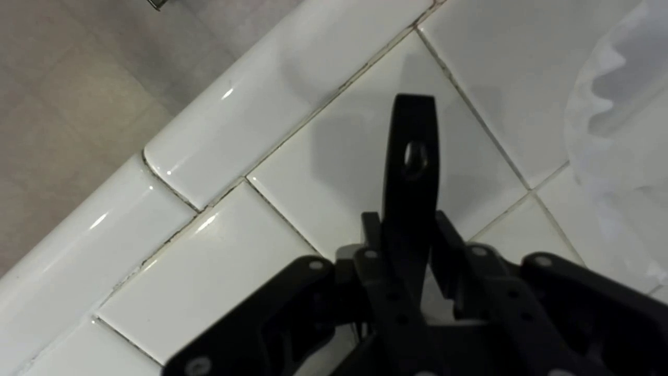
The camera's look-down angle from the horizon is 73 degrees.
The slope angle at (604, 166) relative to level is 1 degree.
